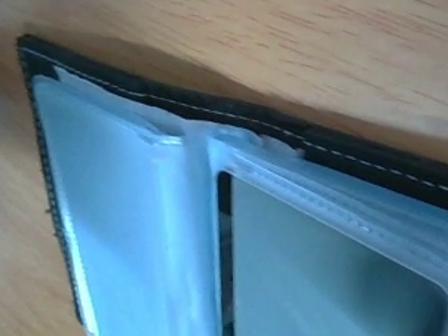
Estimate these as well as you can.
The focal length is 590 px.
What's the camera depth reading for the spot at pixel (147, 333) (metres)? Format: JSON
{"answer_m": 0.160}

How much farther away does the spot at pixel (34, 321) sit than the spot at pixel (166, 240) (metres)? Format: JSON
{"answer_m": 0.126}

The spot at pixel (332, 196) closer than 0.14 m to the lens? Format: JSON
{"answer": true}

